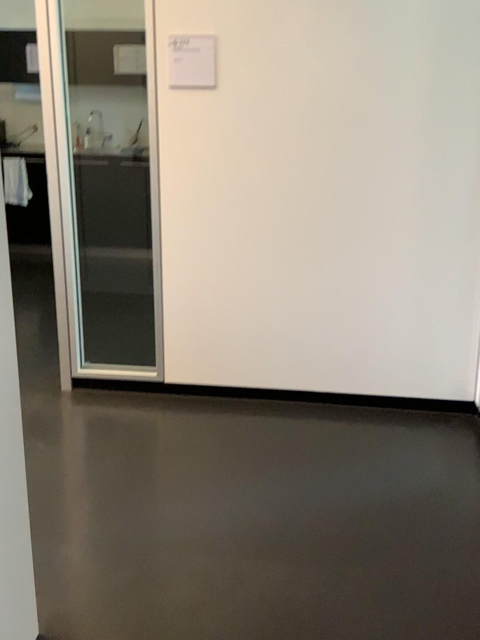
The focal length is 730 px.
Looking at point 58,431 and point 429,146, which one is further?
point 58,431

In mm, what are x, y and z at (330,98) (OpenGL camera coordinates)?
(393, 965, -3121)

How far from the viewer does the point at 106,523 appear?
2.68 m

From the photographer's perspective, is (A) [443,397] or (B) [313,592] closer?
(B) [313,592]

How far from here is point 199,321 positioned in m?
3.53

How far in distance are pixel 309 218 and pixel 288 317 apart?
49cm

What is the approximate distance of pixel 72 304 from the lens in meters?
3.59

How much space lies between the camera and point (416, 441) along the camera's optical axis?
128 inches

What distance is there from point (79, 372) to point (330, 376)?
1.26 meters

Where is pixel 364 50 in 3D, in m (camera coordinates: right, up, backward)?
(0.53, 1.15, -3.04)

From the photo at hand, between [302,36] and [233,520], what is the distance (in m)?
1.99

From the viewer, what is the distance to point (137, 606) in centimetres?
228

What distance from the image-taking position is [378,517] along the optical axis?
2.71m

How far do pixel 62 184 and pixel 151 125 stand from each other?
51 cm

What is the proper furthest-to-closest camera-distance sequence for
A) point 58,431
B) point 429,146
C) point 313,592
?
point 58,431, point 429,146, point 313,592

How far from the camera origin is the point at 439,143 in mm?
3132

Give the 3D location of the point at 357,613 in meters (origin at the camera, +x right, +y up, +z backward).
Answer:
(0.35, -0.88, -2.24)

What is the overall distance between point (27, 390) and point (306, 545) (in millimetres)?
1792

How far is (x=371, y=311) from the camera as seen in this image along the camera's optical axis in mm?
3405

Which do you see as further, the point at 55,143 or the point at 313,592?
the point at 55,143

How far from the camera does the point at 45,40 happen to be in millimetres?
3169

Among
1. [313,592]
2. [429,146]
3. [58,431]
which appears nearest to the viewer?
[313,592]

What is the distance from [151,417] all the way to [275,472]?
742mm
